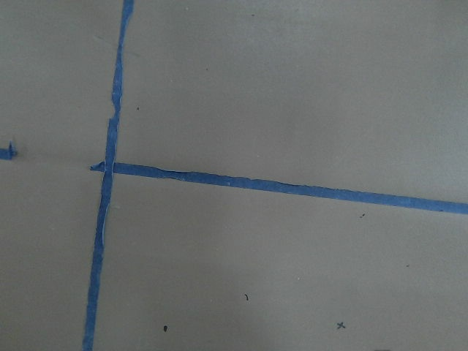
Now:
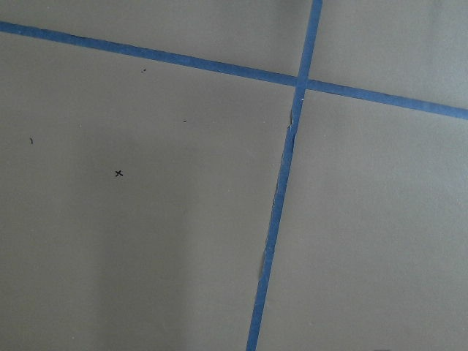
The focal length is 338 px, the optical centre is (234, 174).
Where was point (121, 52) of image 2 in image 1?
[337, 197]
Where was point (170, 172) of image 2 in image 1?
[395, 321]
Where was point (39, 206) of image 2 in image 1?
out of view
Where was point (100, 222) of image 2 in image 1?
out of view
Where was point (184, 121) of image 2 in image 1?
[407, 265]
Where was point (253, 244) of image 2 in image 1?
out of view
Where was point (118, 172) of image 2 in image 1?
[340, 325]
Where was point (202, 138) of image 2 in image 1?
[427, 282]
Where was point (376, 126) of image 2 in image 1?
out of view
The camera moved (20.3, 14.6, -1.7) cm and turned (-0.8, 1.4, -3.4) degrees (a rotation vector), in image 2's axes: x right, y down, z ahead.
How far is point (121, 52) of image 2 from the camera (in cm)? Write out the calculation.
Same point in image 1: (337, 197)
Lens distortion: small
Corrected for the turn = (337, 197) rotated by (0.8, -1.4, 3.4) degrees = (327, 198)
Shift in x = 327 - 121 = 206 px
Pixels from centre = 327 - 234 = 93 px
Depth = (focal length * move right - pixels from centre * move ahead) / shift = (338 * 20.3 - 93 * (-1.7)) / 206 = (6861.4 - (-158.1)) / 206 = 7019.5 / 206 = 34.1 cm
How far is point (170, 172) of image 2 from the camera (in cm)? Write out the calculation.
Same point in image 1: (395, 321)
Lens distortion: small
Corrected for the turn = (395, 321) rotated by (0.8, -1.4, 3.4) degrees = (375, 323)
Shift in x = 375 - 170 = 205 px
Pixels from centre = 375 - 234 = 141 px
Depth = (focal length * move right - pixels from centre * move ahead) / shift = (338 * 20.3 - 141 * (-1.7)) / 205 = (6861.4 - (-239.7)) / 205 = 7101.1 / 205 = 34.6 cm
